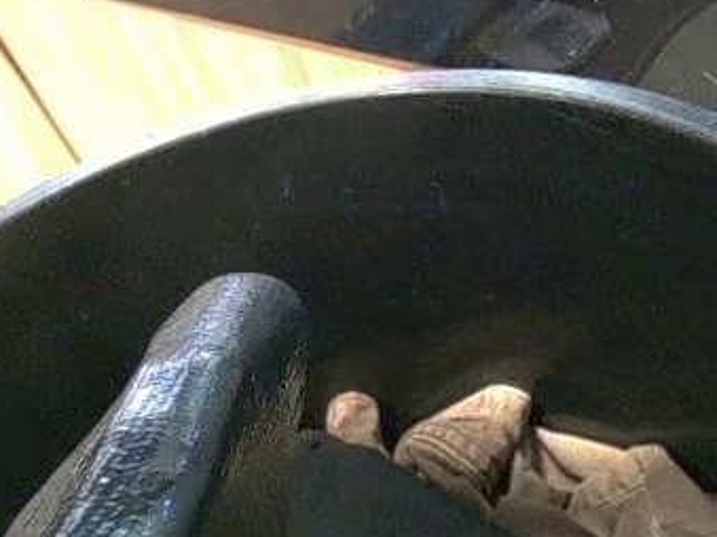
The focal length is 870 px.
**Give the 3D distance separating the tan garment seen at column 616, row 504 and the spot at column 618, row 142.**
131 mm.

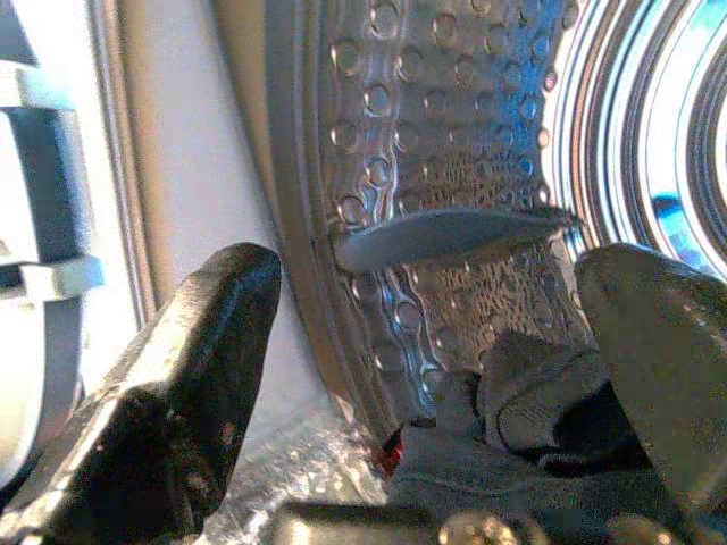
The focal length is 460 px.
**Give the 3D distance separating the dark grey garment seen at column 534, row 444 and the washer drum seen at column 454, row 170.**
344 mm.

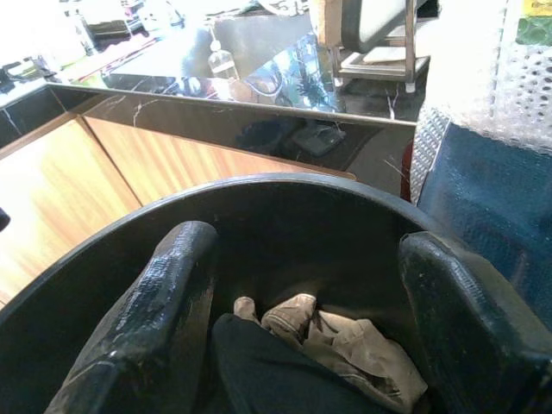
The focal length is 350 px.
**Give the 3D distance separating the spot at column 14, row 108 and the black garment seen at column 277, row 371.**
1184 mm.

